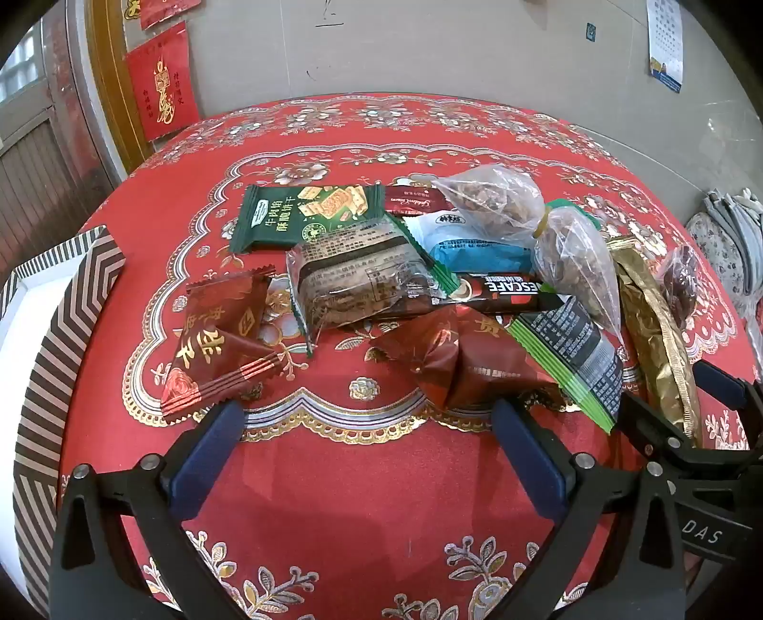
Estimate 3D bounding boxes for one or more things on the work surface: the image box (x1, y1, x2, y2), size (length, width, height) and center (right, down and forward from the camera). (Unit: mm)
1. dark red snack packet: [373, 304, 555, 409], [55, 38, 32], [28, 22, 108] mm
2. dark red snack packet: [160, 266, 282, 423], [64, 54, 31], [-68, 14, 112] mm

